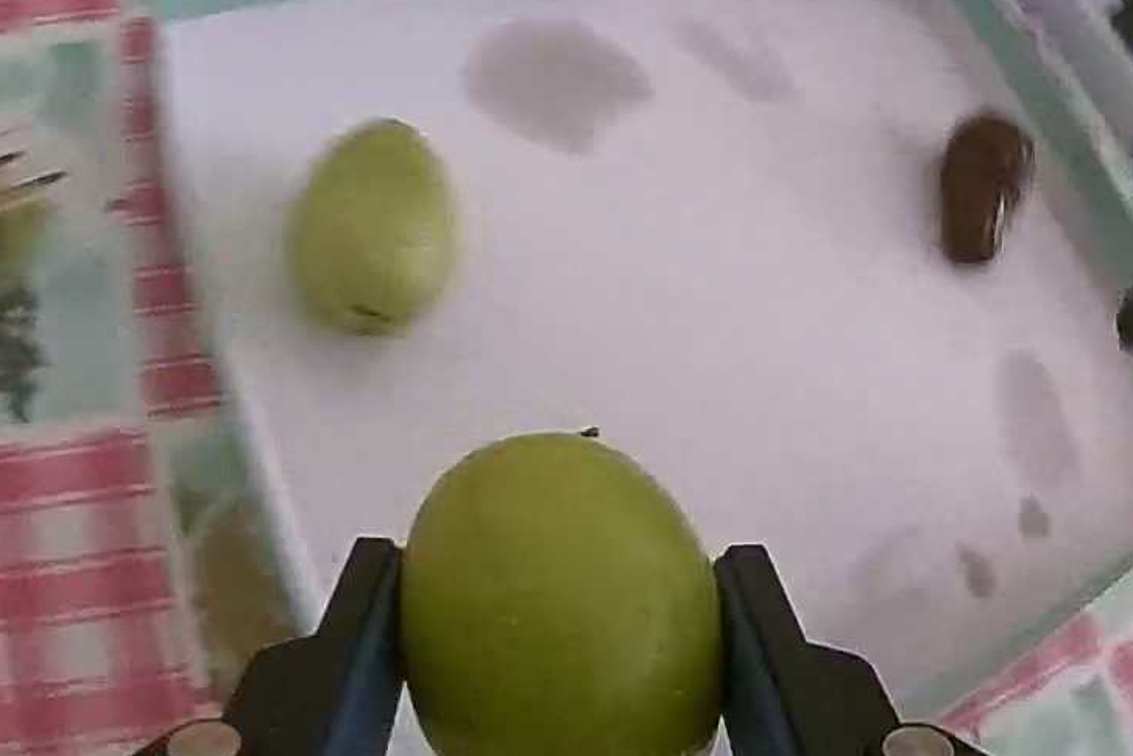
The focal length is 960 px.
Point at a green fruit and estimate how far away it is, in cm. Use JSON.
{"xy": [561, 613], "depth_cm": 9.3}
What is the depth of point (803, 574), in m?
0.228
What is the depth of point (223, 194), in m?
0.234
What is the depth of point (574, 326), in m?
0.243
